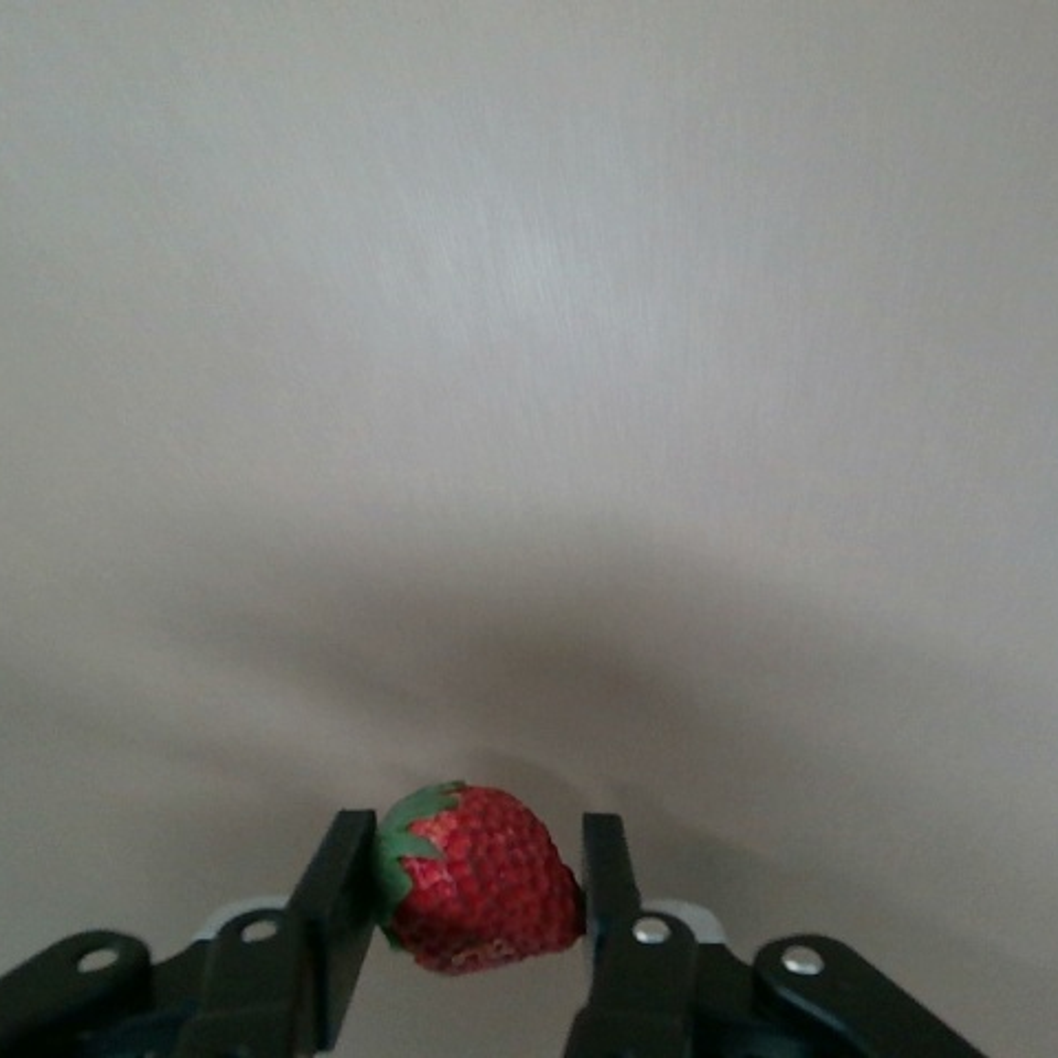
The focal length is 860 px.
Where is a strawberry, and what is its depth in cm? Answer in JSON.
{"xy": [481, 893], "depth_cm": 14.0}
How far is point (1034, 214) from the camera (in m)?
0.185
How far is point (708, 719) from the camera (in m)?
0.200
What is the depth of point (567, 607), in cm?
19.8
